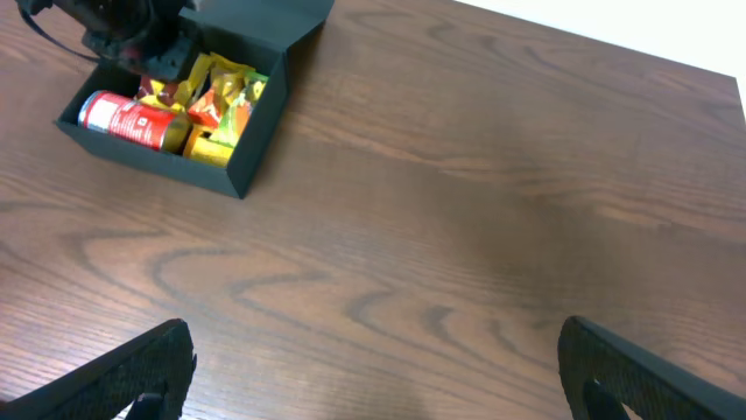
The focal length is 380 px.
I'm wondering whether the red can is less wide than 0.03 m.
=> no
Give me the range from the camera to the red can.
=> 0.425 m from the camera.
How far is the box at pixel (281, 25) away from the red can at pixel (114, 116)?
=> Just about 0.294 m.
